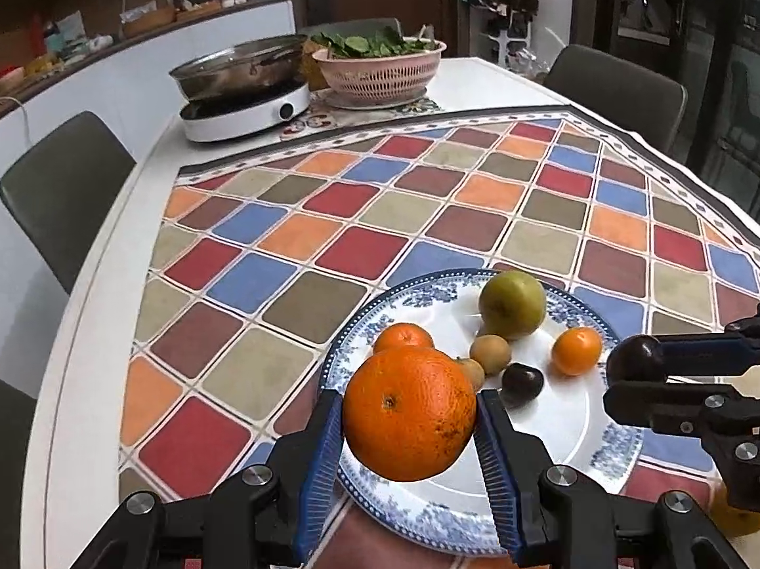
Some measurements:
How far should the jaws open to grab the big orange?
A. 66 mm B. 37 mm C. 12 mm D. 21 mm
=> B
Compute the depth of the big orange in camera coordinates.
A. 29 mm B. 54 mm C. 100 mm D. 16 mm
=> C
